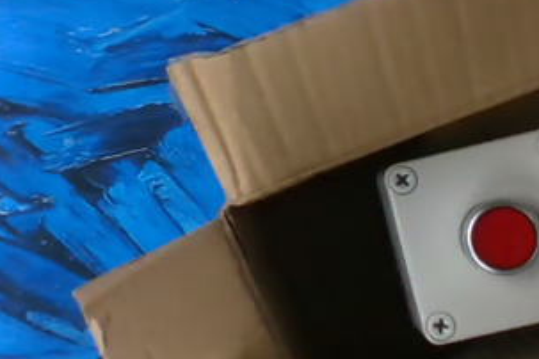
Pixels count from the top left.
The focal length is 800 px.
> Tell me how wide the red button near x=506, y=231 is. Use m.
It's about 0.025 meters across.
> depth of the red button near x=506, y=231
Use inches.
I'd say 12.1 inches.
